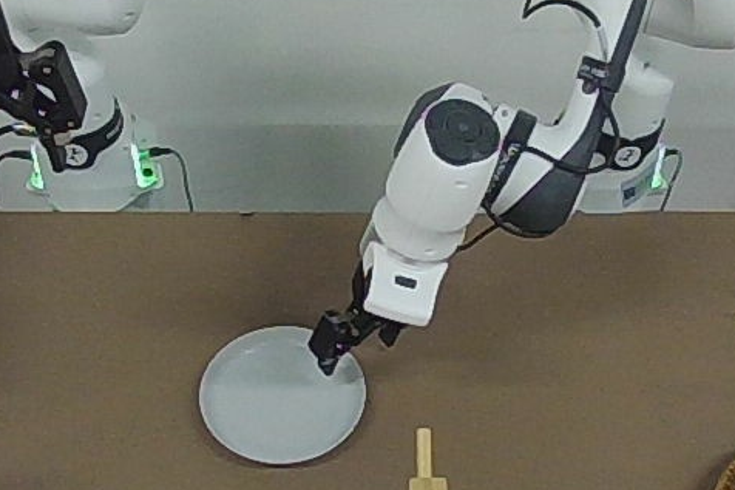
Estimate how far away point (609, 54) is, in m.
0.866
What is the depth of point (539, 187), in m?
0.894
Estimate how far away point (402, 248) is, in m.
0.894
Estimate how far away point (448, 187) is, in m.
0.829
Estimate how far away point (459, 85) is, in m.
0.910
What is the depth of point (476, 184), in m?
0.832
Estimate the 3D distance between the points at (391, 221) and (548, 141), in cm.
16.8
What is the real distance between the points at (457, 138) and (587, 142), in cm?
15.0
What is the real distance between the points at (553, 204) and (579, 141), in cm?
6.3
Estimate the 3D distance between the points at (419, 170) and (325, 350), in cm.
24.8
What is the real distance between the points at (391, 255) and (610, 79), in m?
0.258
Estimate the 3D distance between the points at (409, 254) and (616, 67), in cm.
25.4
